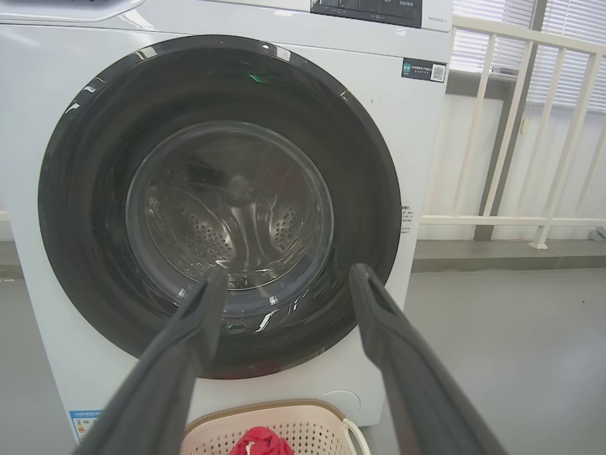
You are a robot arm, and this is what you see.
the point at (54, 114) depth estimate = 15 in
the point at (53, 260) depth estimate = 16 in
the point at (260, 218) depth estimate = 20 in
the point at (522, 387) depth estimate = 31 in
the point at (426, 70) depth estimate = 17 in
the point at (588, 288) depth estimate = 55 in
